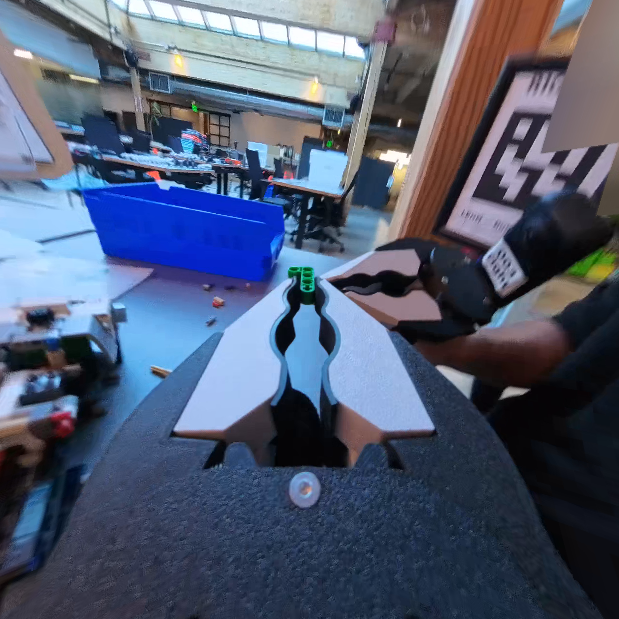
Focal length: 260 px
In this image, the depth of the green holed beam @ 303,280 is roughly 13.9 cm.
A string stretched from the green holed beam @ 303,280 to the table @ 174,321 would measure 23.5 cm.
The distance from the camera to the table @ 174,321 is 31.0 cm.
Measured from the camera, the spot at pixel 42,67 is 492.5 cm away.
The spot at pixel 194,444 lies at roughly 6.1 cm from the camera.
In this image, the spot at pixel 419,17 is behind the spot at pixel 108,406 by roughly 367.6 cm.
